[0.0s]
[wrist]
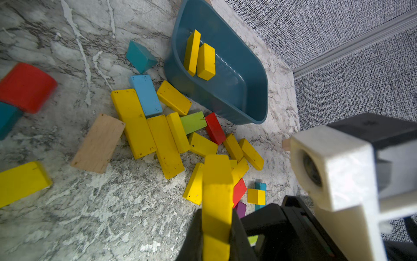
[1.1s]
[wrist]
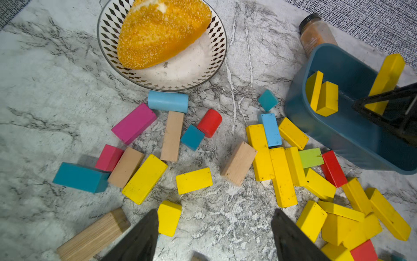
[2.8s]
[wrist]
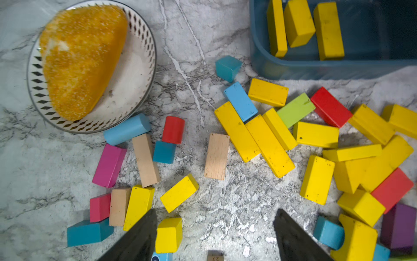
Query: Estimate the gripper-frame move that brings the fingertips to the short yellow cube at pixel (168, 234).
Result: 2.4 inches to the left, then 4.5 inches down, then 2.1 inches forward.
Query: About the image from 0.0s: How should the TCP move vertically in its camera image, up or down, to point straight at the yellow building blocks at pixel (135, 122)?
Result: Up.
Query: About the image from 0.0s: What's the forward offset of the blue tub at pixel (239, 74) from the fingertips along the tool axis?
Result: Around 13.7 inches.
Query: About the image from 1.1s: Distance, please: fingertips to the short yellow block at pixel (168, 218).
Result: Around 4.6 inches.
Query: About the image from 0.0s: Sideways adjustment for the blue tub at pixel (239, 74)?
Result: 2.8 inches to the right.
